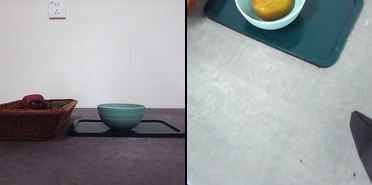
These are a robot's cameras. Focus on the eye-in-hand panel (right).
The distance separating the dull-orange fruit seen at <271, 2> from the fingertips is thirty-two centimetres.
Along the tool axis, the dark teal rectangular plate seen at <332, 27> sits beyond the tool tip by thirty-three centimetres.
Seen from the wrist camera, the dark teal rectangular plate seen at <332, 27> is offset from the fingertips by thirteen centimetres right.
